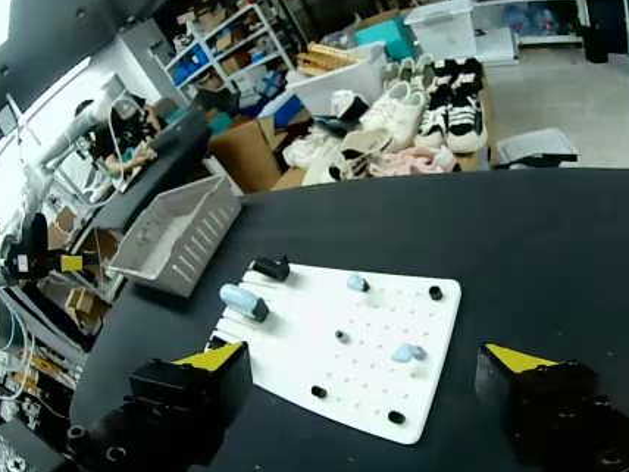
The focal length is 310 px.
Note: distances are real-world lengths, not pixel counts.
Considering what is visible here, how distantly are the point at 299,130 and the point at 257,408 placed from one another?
199.5 cm

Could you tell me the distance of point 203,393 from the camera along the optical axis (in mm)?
73

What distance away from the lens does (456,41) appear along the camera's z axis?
103.1 centimetres

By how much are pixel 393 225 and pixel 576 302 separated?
9.18 inches

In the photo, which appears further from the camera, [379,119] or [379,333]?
[379,119]

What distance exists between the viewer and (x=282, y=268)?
1.243ft

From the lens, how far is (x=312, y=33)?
3.08 metres

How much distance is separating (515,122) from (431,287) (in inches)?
69.94

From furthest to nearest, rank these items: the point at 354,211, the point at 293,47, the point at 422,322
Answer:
the point at 293,47
the point at 354,211
the point at 422,322

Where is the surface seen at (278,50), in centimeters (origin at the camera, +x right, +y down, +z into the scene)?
(-49.2, -212.2, 312.0)

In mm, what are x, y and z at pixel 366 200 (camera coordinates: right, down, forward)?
(74, -50, 434)

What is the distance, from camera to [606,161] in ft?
3.19

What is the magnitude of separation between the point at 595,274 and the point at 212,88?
4766 mm

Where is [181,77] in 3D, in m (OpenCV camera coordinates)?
(-2.181, -2.434, 4.102)

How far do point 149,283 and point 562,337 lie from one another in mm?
632

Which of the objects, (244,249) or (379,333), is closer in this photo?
(379,333)

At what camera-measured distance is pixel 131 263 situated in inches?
27.89

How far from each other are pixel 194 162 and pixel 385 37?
1106mm

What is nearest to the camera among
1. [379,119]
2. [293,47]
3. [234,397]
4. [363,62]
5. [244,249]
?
[234,397]

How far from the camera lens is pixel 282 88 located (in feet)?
10.90

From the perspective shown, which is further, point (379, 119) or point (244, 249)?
point (379, 119)

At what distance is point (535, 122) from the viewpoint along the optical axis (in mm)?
1391

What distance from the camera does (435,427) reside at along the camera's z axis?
0.665 feet
